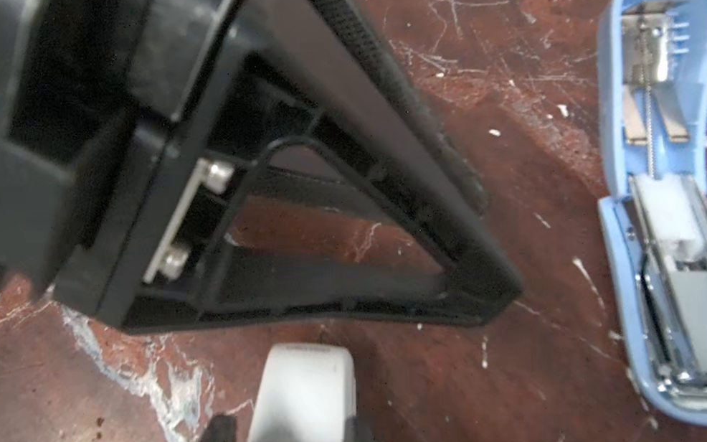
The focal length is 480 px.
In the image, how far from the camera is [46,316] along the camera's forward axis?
0.154 m

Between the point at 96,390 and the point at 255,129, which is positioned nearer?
the point at 255,129

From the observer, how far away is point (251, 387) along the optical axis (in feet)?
0.475

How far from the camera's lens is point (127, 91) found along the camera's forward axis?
0.060 metres

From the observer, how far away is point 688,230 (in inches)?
5.77

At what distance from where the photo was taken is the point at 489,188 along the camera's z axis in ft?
0.558

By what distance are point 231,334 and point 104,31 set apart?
0.361 feet

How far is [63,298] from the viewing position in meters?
0.083

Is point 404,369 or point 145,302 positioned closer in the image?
point 145,302

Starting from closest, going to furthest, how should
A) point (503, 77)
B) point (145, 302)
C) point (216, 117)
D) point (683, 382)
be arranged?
point (216, 117) → point (145, 302) → point (683, 382) → point (503, 77)

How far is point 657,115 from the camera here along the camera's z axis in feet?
0.505

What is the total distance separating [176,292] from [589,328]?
11.8 centimetres

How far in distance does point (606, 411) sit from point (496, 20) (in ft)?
0.446

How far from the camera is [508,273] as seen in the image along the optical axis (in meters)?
0.103

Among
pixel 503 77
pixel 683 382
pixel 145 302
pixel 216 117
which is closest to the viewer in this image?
pixel 216 117

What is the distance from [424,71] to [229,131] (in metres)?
0.139

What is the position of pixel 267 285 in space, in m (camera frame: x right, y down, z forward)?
(-0.018, 0.012, 0.097)

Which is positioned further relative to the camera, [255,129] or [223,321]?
[223,321]

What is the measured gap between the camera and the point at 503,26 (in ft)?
0.657

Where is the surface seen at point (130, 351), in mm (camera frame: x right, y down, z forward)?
(-71, 38, 149)

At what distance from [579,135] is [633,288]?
5.3 centimetres

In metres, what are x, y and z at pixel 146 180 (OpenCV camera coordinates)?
(-0.031, -0.006, 0.068)
